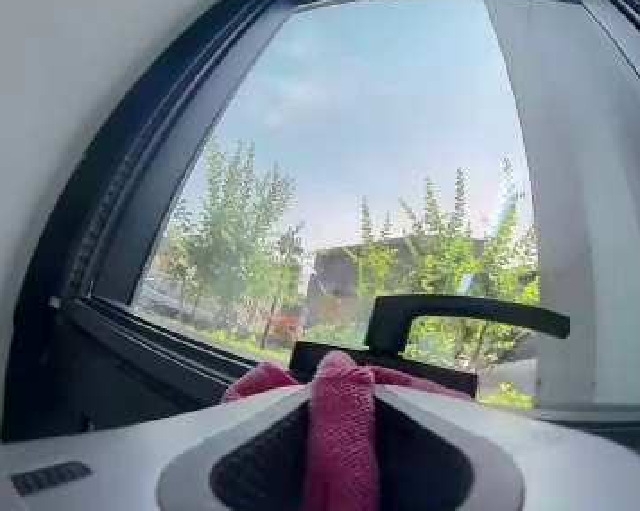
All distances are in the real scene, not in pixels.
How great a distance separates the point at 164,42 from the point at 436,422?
0.54 meters

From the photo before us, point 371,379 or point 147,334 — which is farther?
point 147,334

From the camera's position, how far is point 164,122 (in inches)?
12.76

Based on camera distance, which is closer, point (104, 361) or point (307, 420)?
point (307, 420)

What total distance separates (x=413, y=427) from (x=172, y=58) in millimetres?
520

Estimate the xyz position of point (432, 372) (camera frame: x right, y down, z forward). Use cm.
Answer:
(6.5, 6.8, 14.1)

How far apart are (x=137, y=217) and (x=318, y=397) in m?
0.34

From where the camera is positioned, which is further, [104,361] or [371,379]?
[104,361]

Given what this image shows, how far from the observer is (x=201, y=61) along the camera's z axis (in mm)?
357

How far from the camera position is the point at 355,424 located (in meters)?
0.08

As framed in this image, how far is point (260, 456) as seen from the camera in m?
0.06

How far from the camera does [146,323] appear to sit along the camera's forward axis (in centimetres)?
21.3

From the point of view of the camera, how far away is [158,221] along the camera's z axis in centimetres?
34.3

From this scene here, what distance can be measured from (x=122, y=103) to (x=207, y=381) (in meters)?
0.38

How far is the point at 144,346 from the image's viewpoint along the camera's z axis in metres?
0.16

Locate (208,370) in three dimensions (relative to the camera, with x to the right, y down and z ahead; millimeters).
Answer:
(-69, 70, 154)

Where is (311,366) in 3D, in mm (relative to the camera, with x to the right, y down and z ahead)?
(-6, 70, 164)

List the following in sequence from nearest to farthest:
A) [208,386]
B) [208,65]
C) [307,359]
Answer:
1. [208,386]
2. [307,359]
3. [208,65]

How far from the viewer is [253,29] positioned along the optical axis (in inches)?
17.09

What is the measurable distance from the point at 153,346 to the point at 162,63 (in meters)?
0.41

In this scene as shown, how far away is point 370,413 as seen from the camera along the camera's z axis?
83mm

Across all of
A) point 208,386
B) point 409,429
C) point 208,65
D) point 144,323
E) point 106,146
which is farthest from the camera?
point 208,65

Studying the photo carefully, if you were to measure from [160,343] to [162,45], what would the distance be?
1.406 feet
